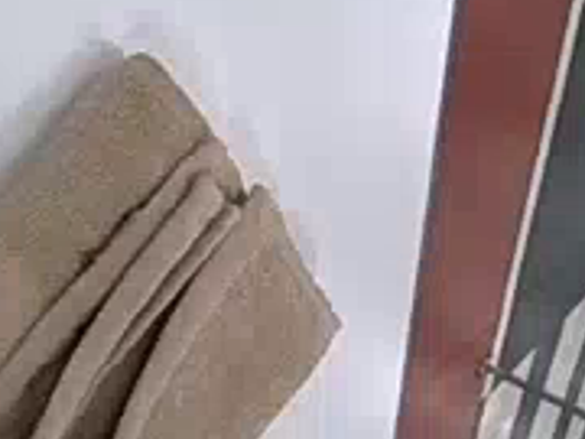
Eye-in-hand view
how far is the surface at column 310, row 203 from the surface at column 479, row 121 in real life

7.3 ft

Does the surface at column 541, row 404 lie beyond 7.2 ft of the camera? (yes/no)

yes

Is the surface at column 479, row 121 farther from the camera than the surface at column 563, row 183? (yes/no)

no

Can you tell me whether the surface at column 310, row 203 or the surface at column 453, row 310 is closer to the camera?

the surface at column 310, row 203

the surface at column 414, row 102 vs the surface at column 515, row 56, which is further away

the surface at column 515, row 56

